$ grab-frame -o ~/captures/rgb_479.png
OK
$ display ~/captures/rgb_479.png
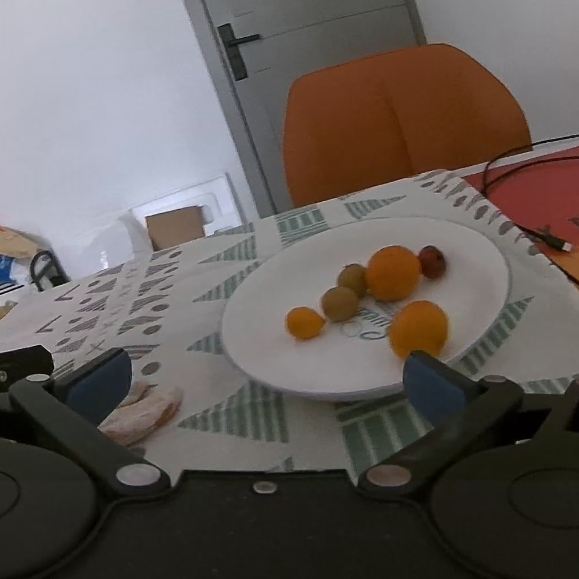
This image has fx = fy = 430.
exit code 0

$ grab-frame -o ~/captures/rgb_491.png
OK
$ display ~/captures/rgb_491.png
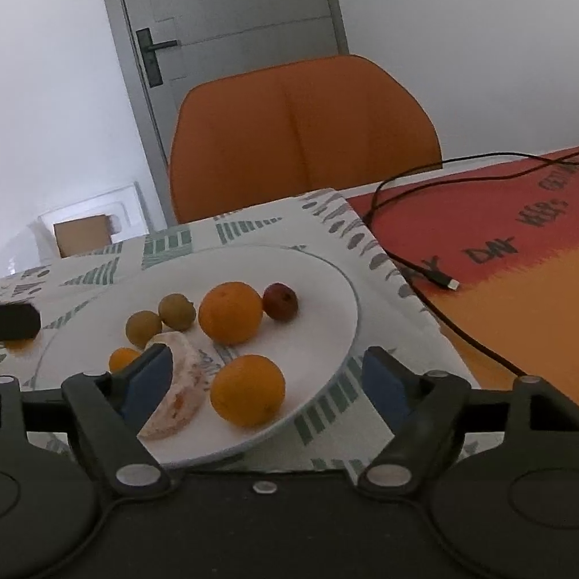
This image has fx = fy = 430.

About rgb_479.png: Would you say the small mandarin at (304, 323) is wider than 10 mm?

Yes.

